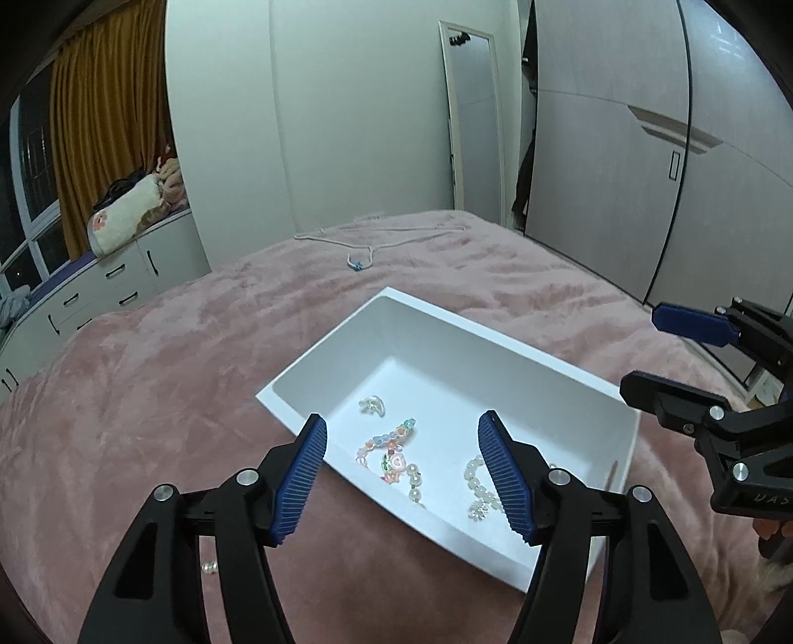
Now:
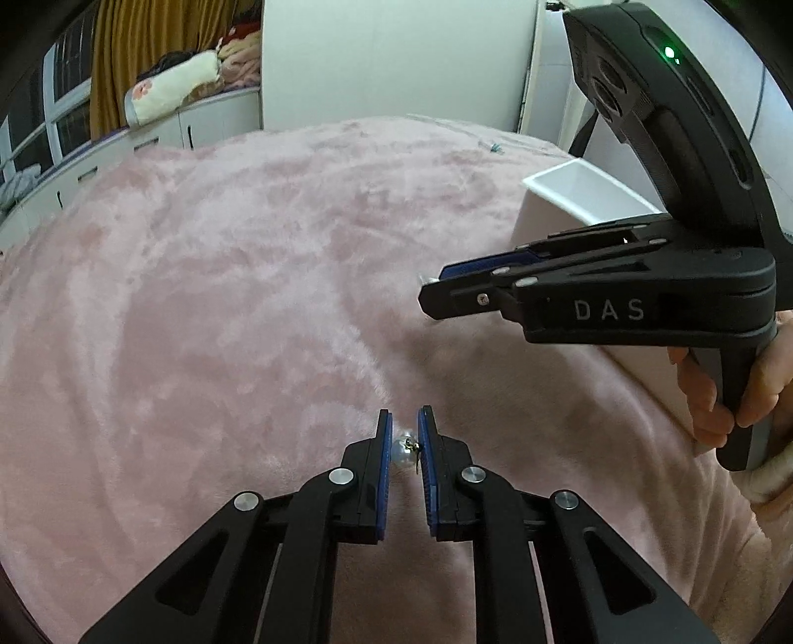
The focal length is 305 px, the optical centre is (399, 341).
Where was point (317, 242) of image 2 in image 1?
[179, 438]
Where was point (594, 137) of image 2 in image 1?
[535, 169]
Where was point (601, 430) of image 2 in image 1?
[348, 590]
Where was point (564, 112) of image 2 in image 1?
[498, 149]
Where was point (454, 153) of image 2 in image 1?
[308, 294]
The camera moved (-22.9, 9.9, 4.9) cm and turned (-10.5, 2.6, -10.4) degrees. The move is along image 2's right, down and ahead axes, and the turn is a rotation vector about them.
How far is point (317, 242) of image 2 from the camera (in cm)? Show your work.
In image 1: (179, 438)
Lens distortion: too large to triangulate
Depth ≈ 23.9 cm
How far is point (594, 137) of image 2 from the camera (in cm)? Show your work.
In image 1: (535, 169)
Lens distortion: too large to triangulate
Depth ≈ 124.1 cm
